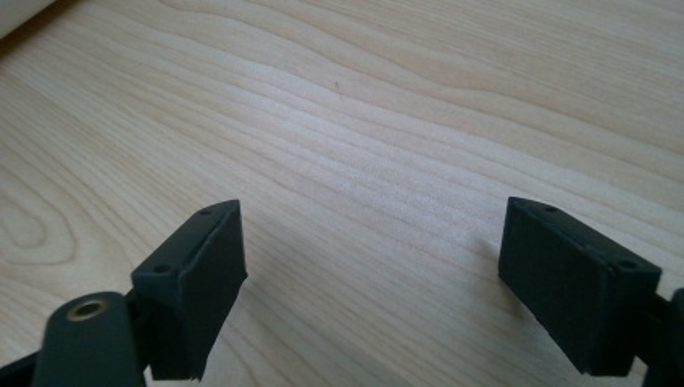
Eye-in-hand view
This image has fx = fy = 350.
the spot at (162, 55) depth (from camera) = 0.158 meters
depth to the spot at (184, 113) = 0.142 meters
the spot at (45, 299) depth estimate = 0.110 meters
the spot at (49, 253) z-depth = 0.117 meters
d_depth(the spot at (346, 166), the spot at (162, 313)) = 0.065 meters
